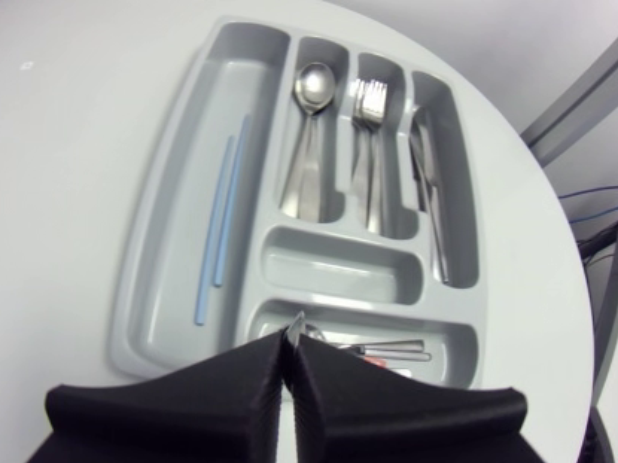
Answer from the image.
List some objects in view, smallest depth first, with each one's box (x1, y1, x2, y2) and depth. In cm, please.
1. gray cutlery tray: [110, 18, 487, 389]; 26.3 cm
2. silver spoon: [302, 323, 424, 354]; 26.6 cm
3. silver fork: [351, 79, 371, 225]; 31.8 cm
4. silver spoon: [280, 63, 337, 222]; 33.7 cm
5. silver fork: [362, 80, 387, 234]; 34.7 cm

